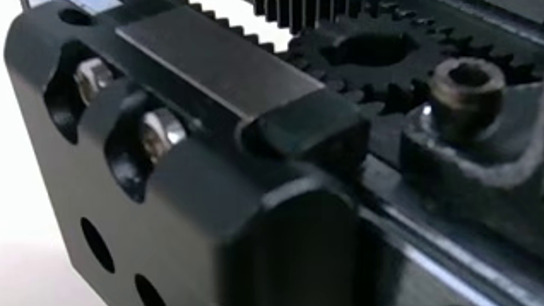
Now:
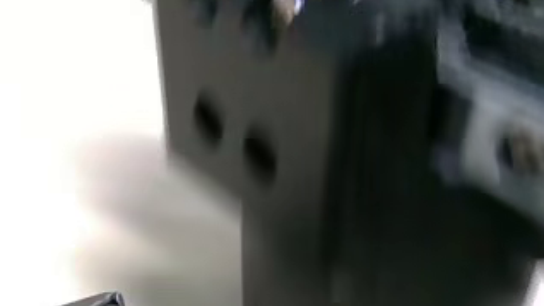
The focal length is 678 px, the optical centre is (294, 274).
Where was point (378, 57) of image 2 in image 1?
moved
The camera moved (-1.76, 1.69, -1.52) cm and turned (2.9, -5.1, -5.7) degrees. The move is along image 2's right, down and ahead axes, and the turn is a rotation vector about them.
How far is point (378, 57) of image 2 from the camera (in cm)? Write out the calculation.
In image 1: it moved, so can't triangulate
Estimated depth ≈ 6.2 cm
